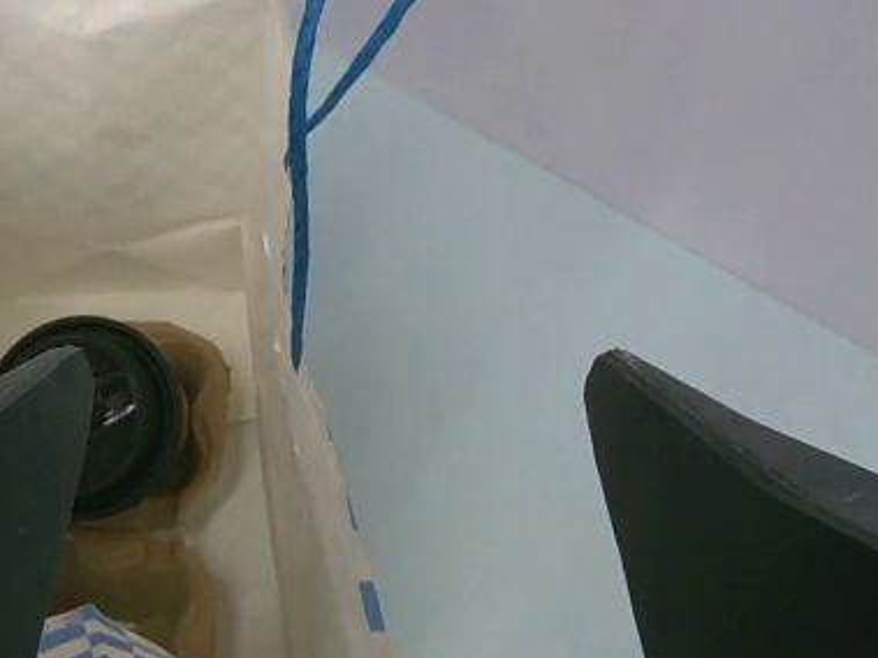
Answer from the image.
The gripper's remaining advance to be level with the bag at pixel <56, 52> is 21.4cm.
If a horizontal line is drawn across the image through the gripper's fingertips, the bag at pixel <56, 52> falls above it.
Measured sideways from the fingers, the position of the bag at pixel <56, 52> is 11.2cm to the left.
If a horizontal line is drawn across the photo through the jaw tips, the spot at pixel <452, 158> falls above it.
